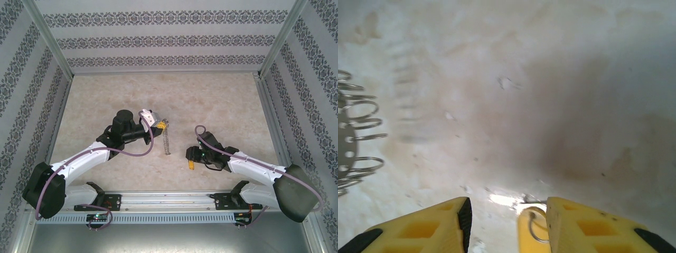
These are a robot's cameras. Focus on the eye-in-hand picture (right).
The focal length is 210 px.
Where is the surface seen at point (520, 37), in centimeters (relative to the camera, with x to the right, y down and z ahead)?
(0.8, -5.4, 12.1)

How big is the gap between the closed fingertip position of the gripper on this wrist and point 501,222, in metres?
0.049

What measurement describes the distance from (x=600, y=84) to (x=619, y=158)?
1.46 inches

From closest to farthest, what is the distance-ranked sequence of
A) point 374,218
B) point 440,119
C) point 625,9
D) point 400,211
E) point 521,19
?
1. point 625,9
2. point 521,19
3. point 440,119
4. point 400,211
5. point 374,218

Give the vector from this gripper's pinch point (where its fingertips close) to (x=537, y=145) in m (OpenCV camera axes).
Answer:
(0.017, -0.026, 0.027)

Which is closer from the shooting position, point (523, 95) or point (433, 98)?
point (523, 95)

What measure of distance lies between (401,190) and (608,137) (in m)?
0.172

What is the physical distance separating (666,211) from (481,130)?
10.5 centimetres

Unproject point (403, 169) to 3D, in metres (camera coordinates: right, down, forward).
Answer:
(-0.090, 0.035, 0.180)

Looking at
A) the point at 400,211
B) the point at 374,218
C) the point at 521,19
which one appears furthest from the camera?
the point at 374,218

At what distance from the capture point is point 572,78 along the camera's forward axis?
0.355ft

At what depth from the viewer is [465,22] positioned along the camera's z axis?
0.139 meters

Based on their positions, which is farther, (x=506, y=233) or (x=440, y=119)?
(x=440, y=119)

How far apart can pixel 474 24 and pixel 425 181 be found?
124 millimetres

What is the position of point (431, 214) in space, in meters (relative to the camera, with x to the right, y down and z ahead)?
(-0.027, 0.030, 0.073)

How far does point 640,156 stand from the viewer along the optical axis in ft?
0.314

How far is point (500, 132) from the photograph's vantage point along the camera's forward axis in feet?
0.430

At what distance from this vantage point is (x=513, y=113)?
12.6 cm

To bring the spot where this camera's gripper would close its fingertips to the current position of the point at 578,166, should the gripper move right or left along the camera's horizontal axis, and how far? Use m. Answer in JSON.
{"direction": "right", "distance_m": 0.037}

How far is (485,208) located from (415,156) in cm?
7.6

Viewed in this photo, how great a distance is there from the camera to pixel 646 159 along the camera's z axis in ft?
0.311

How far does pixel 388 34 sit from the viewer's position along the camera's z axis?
17.9 cm

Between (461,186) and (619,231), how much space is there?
0.362ft

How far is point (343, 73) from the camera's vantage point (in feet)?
0.699

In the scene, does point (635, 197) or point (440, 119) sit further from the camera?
point (440, 119)

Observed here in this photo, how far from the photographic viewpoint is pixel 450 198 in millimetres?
155

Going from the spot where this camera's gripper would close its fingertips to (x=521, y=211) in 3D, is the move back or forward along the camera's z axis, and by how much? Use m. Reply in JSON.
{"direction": "forward", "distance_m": 0.034}
